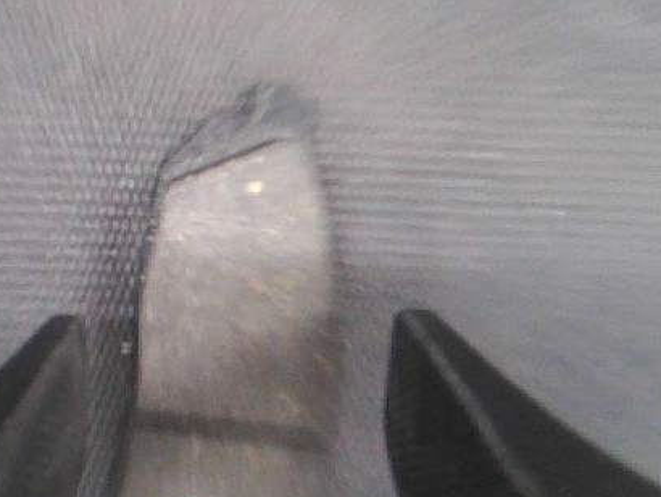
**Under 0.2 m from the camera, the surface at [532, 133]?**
Yes

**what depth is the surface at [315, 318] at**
0.156 m

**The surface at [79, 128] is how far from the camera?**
0.145 m

